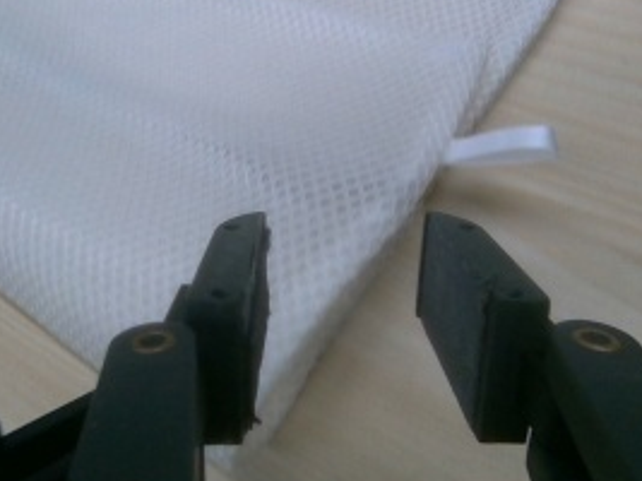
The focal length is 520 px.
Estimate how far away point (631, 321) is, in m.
0.145
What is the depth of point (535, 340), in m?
0.071
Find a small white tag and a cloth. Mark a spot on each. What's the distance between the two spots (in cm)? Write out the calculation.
Small white tag: at (515, 145), depth: about 15.3 cm
Cloth: at (90, 90), depth: about 20.8 cm
Offset in the image plane: about 15.0 cm
Depth offset = 20.8 - 15.3 = 5.5 cm
Total distance = sqrt(offset in the image plane^2 + depth offset^2) = sqrt(15.0^2 + 5.5^2) = 16.0 cm
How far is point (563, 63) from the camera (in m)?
0.175
